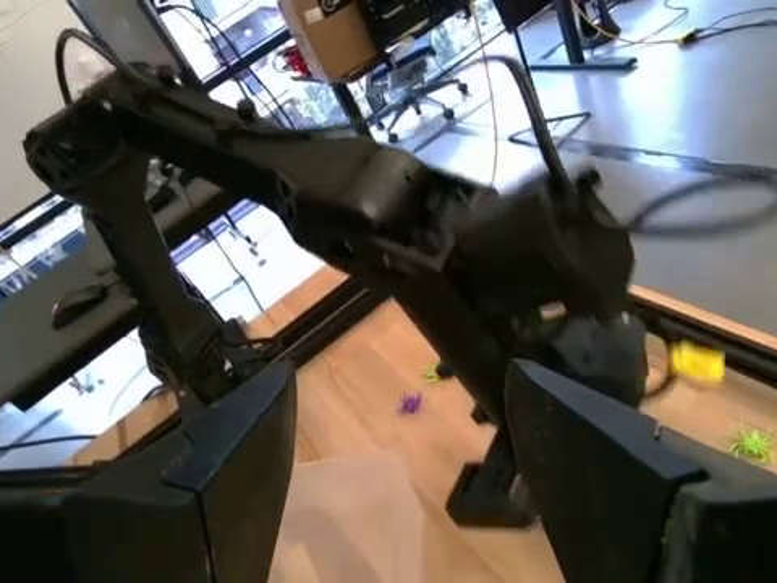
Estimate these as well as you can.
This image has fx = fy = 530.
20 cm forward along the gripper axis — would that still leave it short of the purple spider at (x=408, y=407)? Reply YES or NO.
YES

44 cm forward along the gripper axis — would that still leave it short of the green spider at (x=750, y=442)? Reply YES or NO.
NO

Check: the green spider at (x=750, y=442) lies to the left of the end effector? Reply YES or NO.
NO

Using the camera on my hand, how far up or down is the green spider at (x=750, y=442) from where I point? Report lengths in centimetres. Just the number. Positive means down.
17.4

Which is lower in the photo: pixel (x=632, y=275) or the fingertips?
the fingertips

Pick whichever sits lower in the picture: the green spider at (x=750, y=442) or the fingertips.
the green spider at (x=750, y=442)

